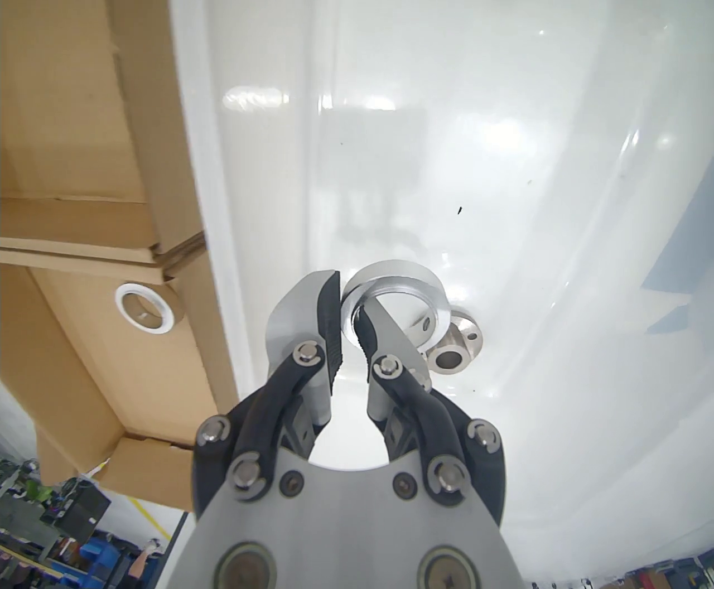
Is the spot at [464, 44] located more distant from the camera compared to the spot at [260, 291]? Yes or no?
no
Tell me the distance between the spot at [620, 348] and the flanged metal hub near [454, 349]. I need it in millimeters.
147 mm
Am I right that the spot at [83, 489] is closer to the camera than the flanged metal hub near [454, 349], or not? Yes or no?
no
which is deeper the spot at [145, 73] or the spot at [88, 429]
the spot at [88, 429]
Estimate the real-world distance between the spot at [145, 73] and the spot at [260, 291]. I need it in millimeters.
138 mm
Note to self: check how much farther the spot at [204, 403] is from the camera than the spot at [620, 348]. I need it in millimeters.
82 mm
